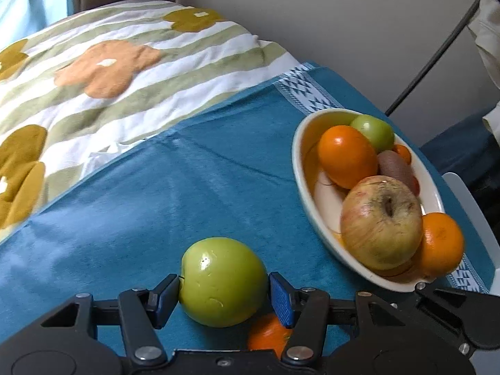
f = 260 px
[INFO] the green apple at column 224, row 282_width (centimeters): 5
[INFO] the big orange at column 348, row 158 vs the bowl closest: big orange
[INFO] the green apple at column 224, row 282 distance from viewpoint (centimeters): 13
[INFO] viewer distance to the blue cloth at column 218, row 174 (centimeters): 22
